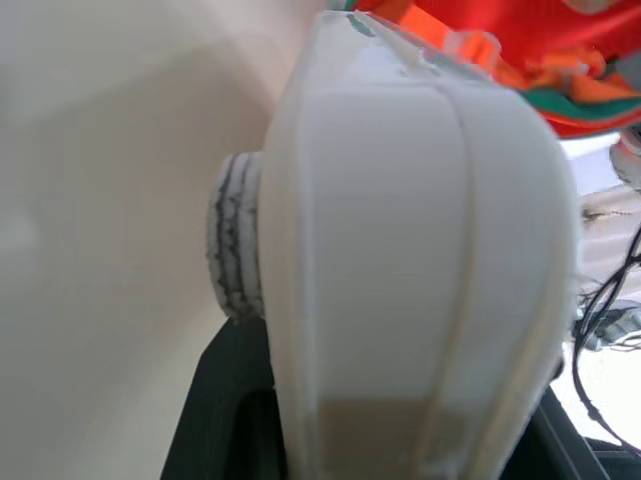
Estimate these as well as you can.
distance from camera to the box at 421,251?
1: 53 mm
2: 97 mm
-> 1
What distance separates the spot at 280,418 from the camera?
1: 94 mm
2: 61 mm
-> 2
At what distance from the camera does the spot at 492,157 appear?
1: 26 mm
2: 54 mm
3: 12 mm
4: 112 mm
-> 2
